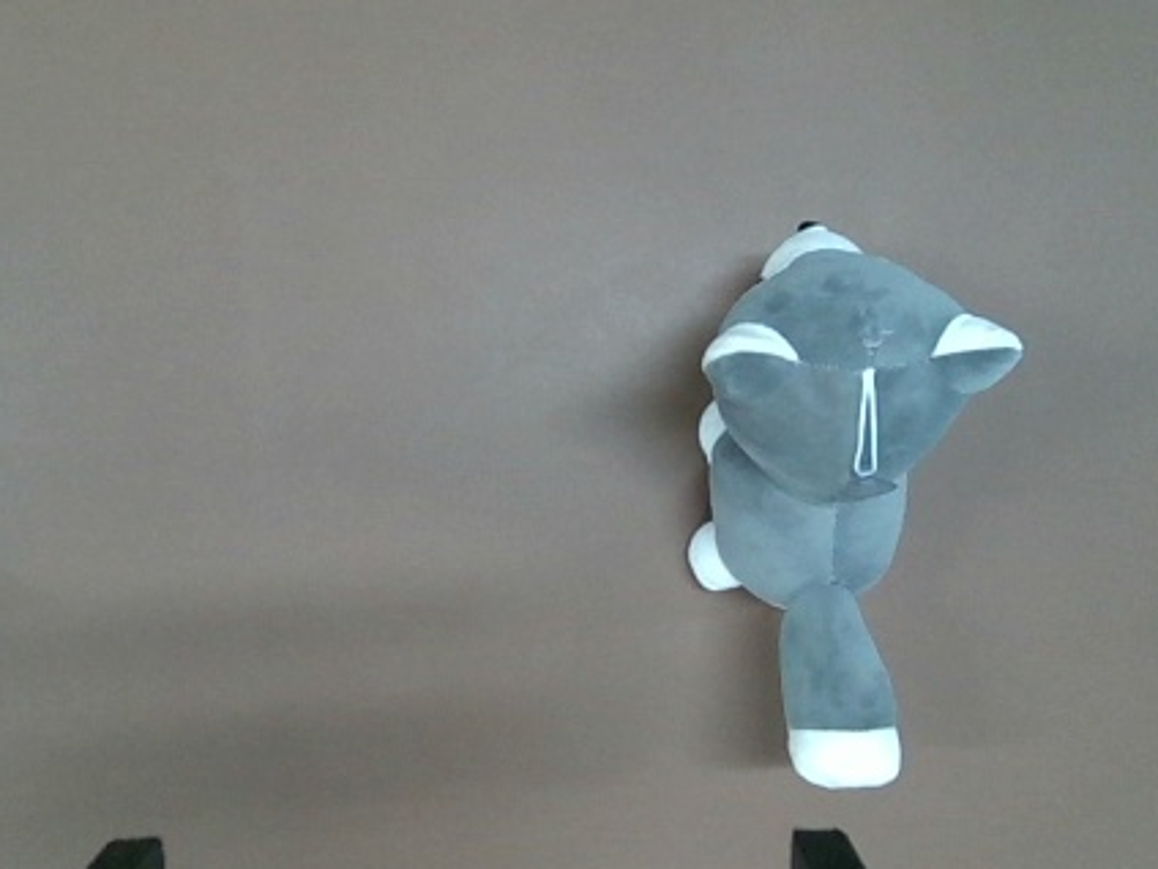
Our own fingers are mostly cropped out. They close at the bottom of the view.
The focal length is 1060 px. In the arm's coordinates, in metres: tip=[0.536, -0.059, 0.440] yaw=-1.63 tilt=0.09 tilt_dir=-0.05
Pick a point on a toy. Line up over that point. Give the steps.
Toy: at (845, 362)
Where the gripper would land: (525, 550)
Offset right in the picture ≈ 0.143 m
Offset up in the picture ≈ 0.096 m
Picture right, in the arm's axes = (cos(yaw), sin(yaw)) = (cos(-1.63), sin(-1.63)) = (-0.059, -0.998)
Picture up, in the arm's axes = (-sin(yaw), cos(yaw)) = (0.998, -0.059)
Move = offset right × picture right + offset up × picture up = 0.143 × (-0.059, -0.998) + 0.096 × (0.998, -0.059) = (0.087, -0.148) m
New position = tip + move = (0.536, -0.059) + (0.087, -0.148) = (0.623, -0.207) m
Length of the move = √(0.087² + (-0.148)²) = 0.172 m
Already lined up (within 0.02 m)? 0.172 ≥ 0.02, so no
